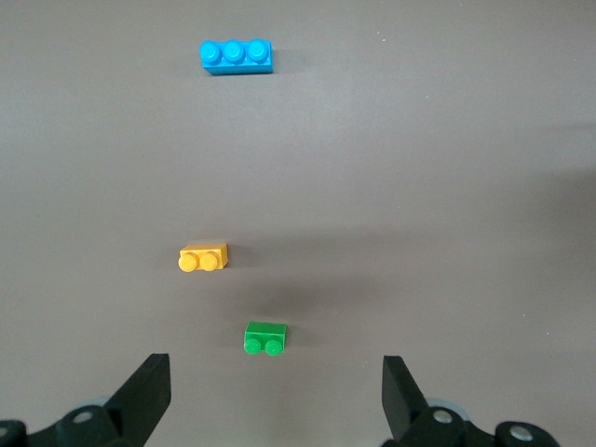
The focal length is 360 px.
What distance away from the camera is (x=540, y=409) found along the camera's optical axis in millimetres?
615

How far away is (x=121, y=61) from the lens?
0.52 meters

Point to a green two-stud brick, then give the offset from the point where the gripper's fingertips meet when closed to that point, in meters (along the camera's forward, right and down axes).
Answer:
(265, 338), offset (0.398, -0.044, 0.111)

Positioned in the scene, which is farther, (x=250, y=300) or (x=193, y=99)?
(x=250, y=300)

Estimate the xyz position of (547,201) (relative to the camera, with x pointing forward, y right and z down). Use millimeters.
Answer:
(549, 378, -40)

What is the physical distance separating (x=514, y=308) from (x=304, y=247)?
1.167 ft

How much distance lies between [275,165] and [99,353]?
0.44m

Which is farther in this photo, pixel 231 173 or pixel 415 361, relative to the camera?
pixel 415 361

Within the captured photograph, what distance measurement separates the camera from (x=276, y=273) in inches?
22.79

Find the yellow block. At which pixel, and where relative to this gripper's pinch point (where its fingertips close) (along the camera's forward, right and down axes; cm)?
(203, 258), offset (35.8, -13.1, -1.8)

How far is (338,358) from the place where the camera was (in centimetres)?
60.4

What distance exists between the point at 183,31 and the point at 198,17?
29 mm

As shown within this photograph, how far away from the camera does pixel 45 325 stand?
604 millimetres

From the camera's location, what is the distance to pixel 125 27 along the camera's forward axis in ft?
1.69

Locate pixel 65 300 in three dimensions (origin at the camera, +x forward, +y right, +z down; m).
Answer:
(0.595, -0.391, 0.121)

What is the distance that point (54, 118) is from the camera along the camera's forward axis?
540 millimetres

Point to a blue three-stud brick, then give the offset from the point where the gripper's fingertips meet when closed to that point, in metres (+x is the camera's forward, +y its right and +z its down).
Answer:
[237,56], offset (0.315, -0.074, -0.291)

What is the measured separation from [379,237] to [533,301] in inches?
10.80

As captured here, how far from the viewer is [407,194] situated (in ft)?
1.81

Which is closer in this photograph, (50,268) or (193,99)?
(193,99)
